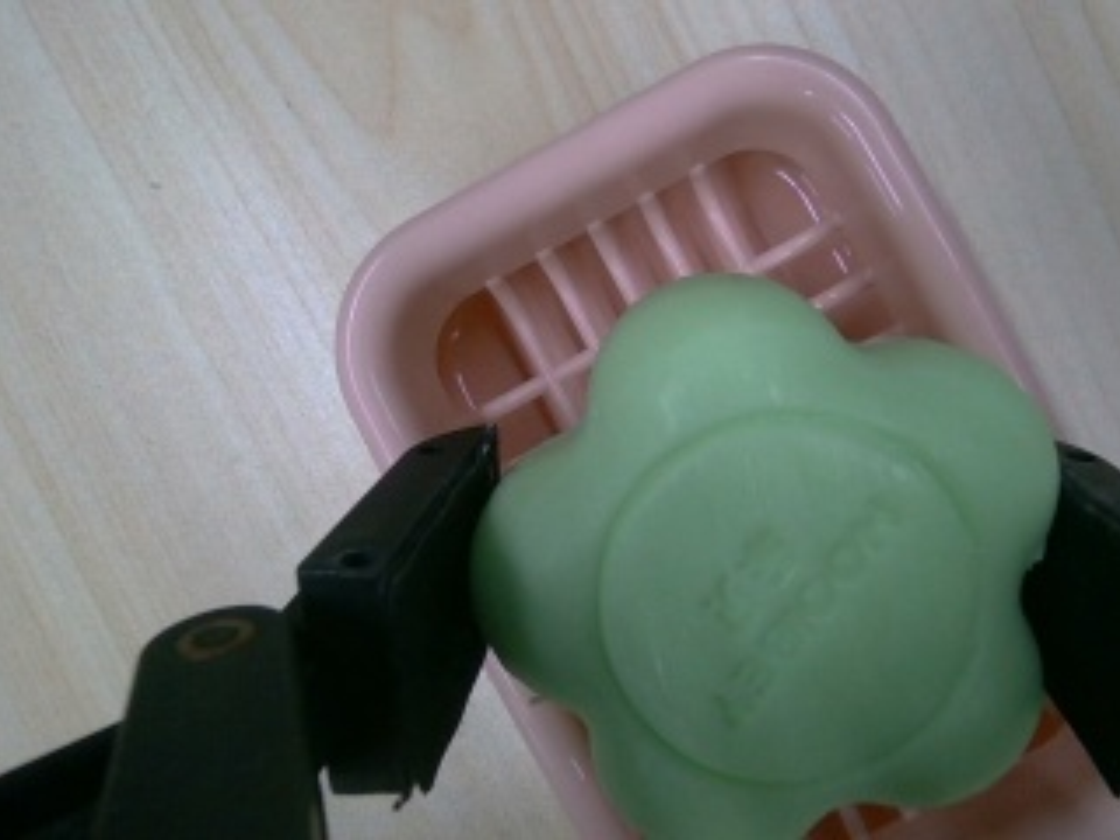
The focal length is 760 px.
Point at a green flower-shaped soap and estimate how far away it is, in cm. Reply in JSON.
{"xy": [764, 568], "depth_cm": 7.1}
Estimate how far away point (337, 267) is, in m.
0.138
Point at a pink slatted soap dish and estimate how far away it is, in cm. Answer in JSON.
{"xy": [628, 225], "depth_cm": 11.8}
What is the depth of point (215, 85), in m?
0.138
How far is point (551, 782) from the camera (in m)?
0.101
